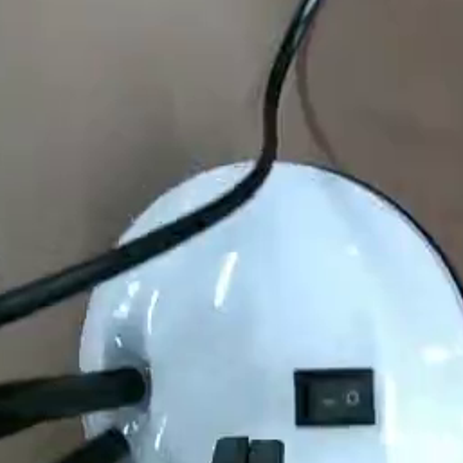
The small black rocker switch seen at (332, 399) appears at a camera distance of 199 millimetres.
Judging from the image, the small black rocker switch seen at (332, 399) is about 22 millimetres long.
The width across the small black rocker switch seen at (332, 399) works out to 16 millimetres.
